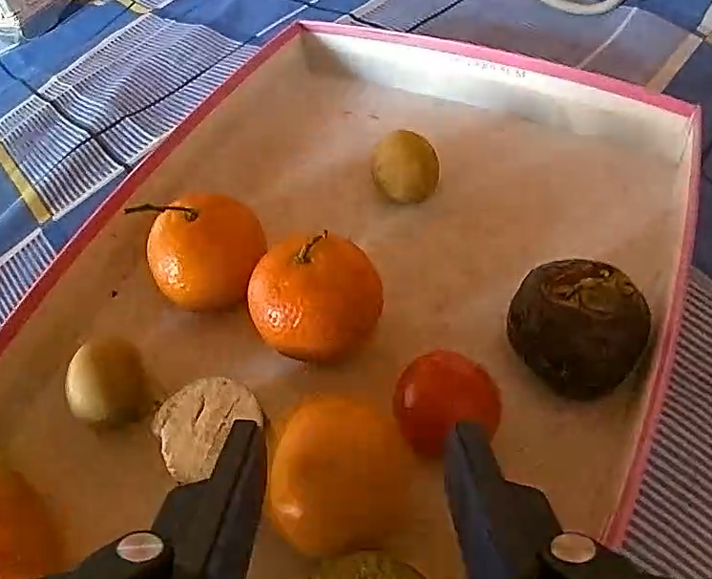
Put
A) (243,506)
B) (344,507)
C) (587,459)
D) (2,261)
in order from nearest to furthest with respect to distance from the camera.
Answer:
(243,506) < (344,507) < (587,459) < (2,261)

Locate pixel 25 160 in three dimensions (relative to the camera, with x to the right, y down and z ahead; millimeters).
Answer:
(-193, -75, 297)

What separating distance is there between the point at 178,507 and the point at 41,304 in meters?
0.128

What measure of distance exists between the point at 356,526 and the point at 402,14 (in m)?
0.286

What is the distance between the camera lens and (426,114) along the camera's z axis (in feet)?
0.815

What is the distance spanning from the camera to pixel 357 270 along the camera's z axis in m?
0.166

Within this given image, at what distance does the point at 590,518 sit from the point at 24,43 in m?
0.541

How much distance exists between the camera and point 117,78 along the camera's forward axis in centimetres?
32.9

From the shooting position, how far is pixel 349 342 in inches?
6.56

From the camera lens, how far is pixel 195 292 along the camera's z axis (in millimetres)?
185

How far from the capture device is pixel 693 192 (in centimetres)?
16.8

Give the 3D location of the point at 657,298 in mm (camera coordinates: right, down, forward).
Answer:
(97, 3, 172)

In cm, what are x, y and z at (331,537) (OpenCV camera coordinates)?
(-0.6, 5.7, 12.6)

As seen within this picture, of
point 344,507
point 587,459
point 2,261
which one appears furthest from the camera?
point 2,261

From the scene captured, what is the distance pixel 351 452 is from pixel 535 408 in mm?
63

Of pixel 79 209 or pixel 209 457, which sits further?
pixel 79 209

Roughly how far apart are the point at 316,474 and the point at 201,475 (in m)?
0.033

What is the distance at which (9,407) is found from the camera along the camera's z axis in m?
0.179

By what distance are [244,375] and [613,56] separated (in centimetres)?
23.5

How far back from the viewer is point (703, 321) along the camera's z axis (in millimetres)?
174

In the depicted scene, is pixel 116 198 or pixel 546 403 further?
pixel 116 198

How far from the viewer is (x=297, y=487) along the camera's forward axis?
127 mm

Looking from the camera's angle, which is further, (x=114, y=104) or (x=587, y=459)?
(x=114, y=104)
